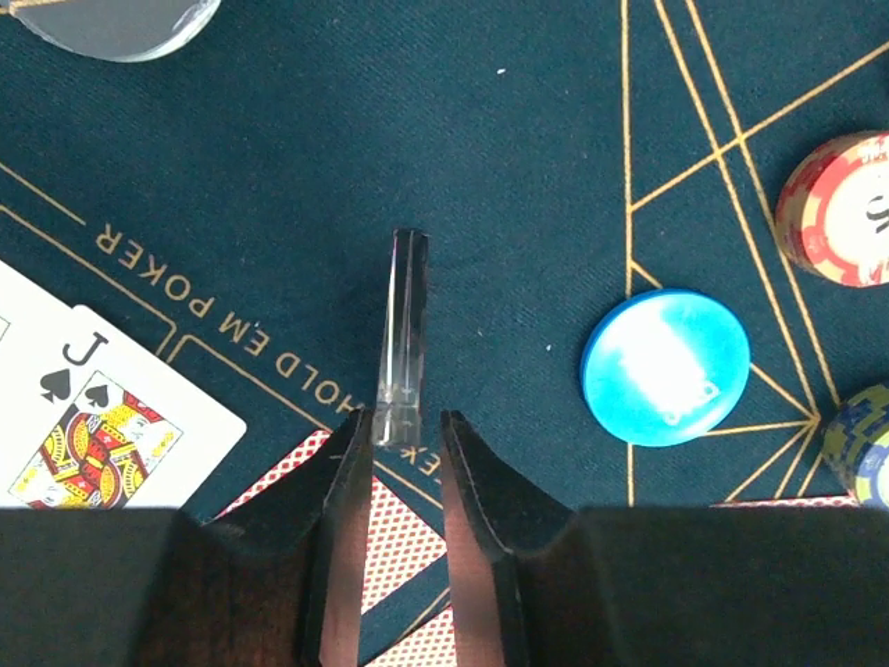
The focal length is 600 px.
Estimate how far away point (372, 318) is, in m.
0.178
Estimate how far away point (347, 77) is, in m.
0.157
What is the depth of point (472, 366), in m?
0.183
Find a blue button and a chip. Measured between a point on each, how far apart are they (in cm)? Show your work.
Blue button: at (667, 355), depth: about 17.7 cm
Chip: at (867, 207), depth: about 15.5 cm
Difference in the image plane: about 5.9 cm
Depth difference = 17.7 - 15.5 = 2.2 cm
Total distance = sqrt(difference in the image plane^2 + depth difference^2) = sqrt(5.9^2 + 2.2^2) = 6.3 cm
